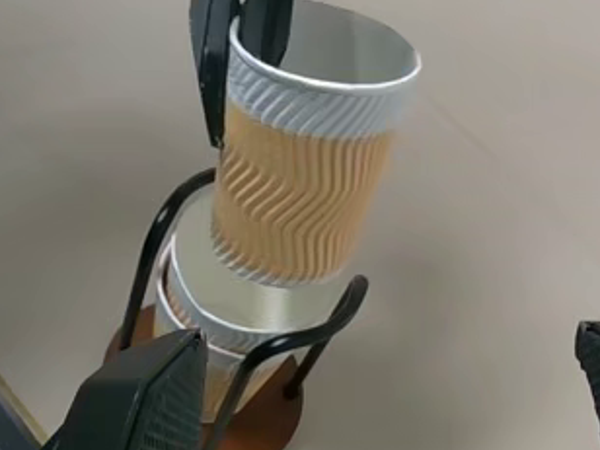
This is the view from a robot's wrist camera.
1. Compute the depth of the paper cup seen at (299, 170) in camera coordinates.
0.252 metres
2. Estimate the distance from the camera to the point at (271, 16).
0.267 metres
3. does the point at (55, 143) sit closer to the lens than the point at (482, 166) does
yes
4. the depth at the point at (22, 328)?
0.386 metres
5. Could you estimate how far the point at (217, 0) is from the camera?
0.267 metres
